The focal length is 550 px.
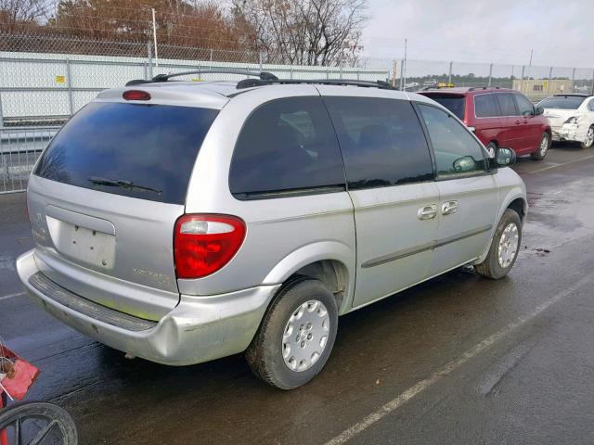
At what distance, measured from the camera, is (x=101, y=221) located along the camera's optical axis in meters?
2.94

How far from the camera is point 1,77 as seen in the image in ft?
45.2

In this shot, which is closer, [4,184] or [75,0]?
[4,184]

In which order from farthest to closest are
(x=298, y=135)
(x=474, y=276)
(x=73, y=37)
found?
(x=73, y=37)
(x=474, y=276)
(x=298, y=135)

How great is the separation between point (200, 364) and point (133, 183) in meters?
1.44

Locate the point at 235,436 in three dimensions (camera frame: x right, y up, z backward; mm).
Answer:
(-332, -1149, -2971)

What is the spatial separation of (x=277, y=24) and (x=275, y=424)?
26.7 meters

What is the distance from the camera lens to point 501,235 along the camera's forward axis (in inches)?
206

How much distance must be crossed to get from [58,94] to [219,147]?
40.8 feet

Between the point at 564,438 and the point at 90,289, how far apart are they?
2.73 meters

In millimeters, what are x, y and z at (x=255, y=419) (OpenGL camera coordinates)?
(-233, -1114, -3123)

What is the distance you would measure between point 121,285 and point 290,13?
26912 millimetres

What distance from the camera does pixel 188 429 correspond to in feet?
9.90

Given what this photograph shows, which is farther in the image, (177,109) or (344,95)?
(344,95)

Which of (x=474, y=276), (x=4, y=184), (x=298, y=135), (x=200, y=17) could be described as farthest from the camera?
(x=200, y=17)

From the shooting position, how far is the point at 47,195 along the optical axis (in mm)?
3283

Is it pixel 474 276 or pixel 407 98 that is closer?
pixel 407 98

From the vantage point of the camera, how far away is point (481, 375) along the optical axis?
12.0ft

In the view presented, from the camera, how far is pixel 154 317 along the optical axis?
9.35 ft

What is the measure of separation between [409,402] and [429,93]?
8.97m

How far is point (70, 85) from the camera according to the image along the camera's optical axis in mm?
13438

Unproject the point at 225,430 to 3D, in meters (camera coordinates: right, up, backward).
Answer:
(-0.39, -1.14, -3.02)

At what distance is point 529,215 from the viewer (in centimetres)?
849
